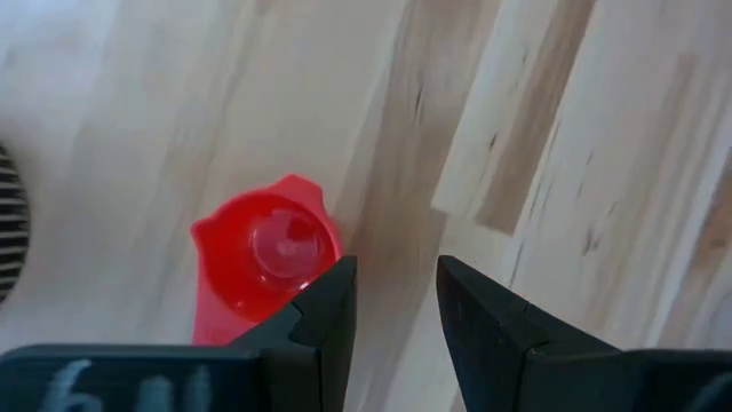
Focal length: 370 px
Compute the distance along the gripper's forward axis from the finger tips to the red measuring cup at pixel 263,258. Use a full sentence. Ignoring sideways offset, the red measuring cup at pixel 263,258 is ahead of the fingertips along the gripper's axis by 66 millimeters.
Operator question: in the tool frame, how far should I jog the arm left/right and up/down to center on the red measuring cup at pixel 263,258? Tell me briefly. Go 62 millimeters left and 29 millimeters down.
